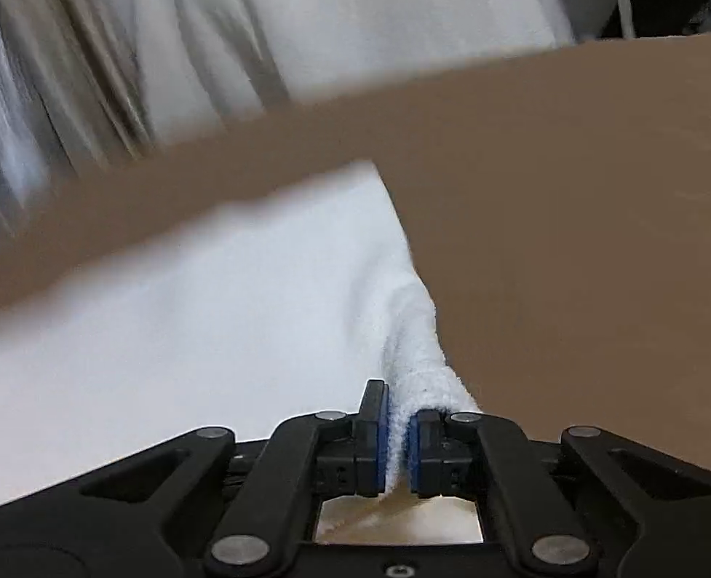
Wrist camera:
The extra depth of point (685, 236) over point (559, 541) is 11 inches.
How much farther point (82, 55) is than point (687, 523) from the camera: 49 inches.
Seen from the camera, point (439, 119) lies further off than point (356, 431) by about 17 inches.
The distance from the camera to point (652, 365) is 11 inches.
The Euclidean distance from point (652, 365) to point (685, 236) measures 5 inches.
